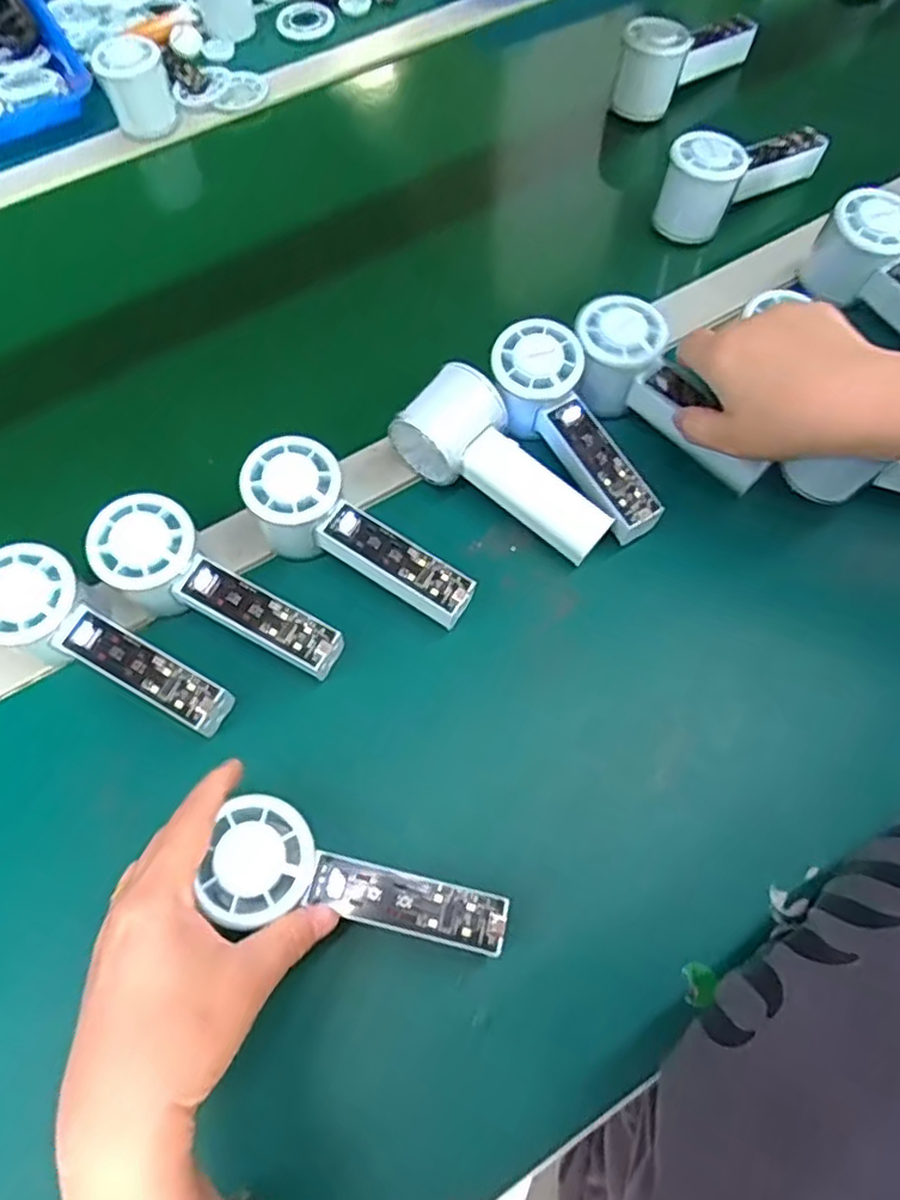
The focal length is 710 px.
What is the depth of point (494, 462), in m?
0.43
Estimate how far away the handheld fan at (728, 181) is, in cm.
57.1
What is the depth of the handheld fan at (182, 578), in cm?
42.3
